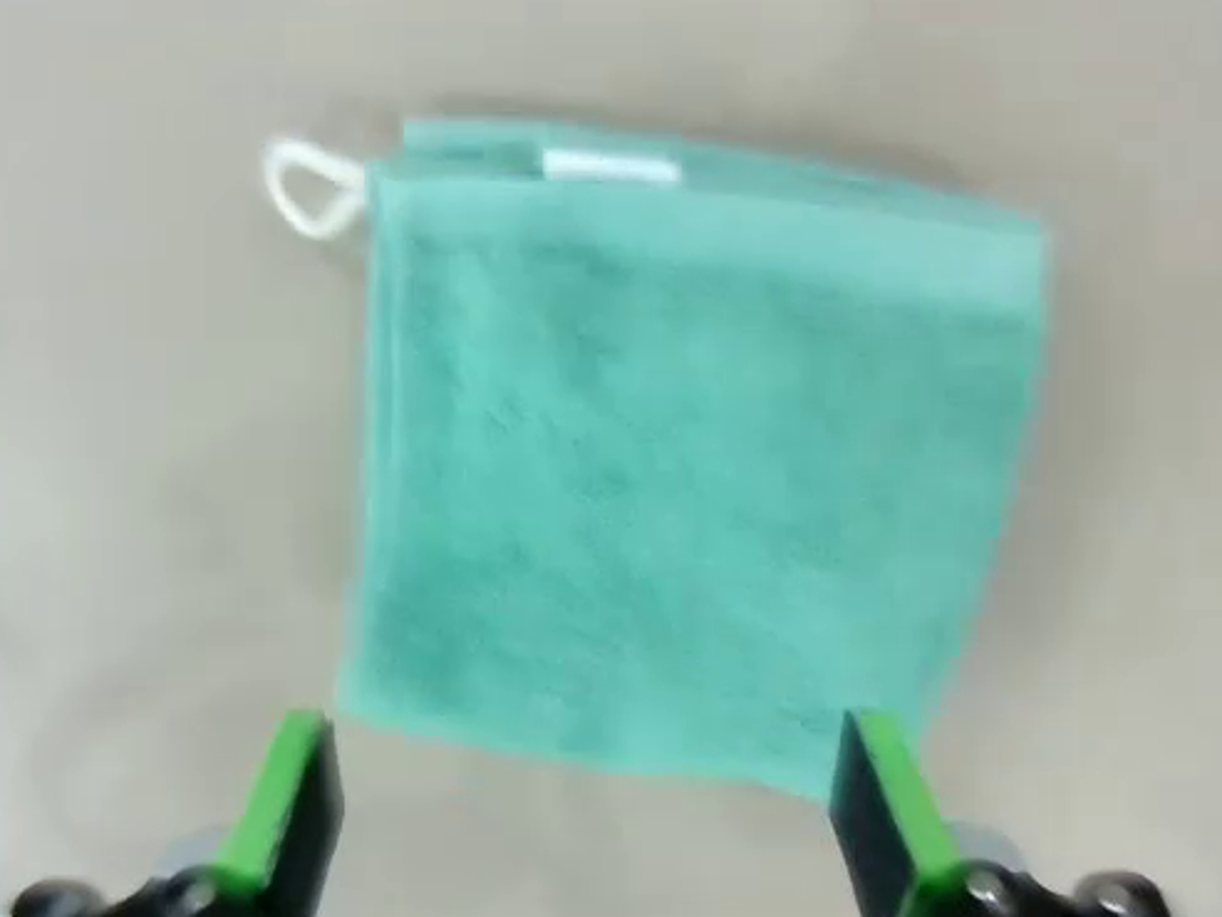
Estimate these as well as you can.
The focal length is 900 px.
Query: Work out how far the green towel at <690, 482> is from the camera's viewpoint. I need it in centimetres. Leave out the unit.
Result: 24.4
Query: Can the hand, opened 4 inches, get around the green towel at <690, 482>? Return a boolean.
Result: false
